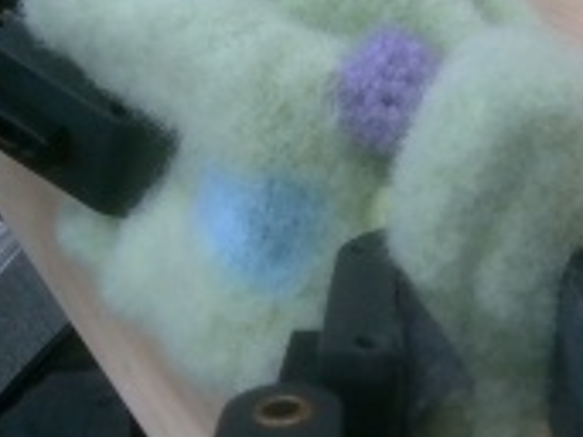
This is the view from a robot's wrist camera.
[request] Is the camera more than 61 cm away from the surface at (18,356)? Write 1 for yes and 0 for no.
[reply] 1
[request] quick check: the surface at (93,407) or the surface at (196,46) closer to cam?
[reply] The surface at (196,46)
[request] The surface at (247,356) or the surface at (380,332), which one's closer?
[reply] The surface at (380,332)
